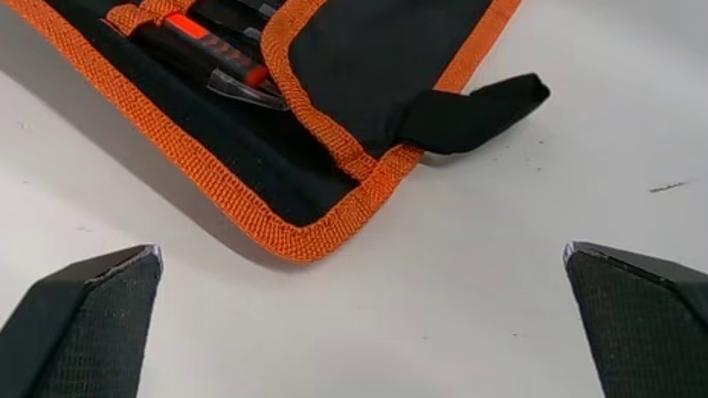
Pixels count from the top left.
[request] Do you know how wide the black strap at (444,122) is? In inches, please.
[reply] The estimated width of the black strap at (444,122) is 0.6 inches.
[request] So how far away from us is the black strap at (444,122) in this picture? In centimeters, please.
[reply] From the viewpoint of this photo, the black strap at (444,122) is 18.1 centimeters away.
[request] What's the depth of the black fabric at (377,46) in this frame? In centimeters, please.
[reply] From where the picture was taken, the black fabric at (377,46) is about 19.6 centimeters away.
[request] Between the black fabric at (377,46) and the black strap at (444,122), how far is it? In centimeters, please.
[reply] From the black strap at (444,122) to the black fabric at (377,46) it is 3.6 centimeters.
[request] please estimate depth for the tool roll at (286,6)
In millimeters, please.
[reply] The tool roll at (286,6) is at a depth of 191 millimeters.
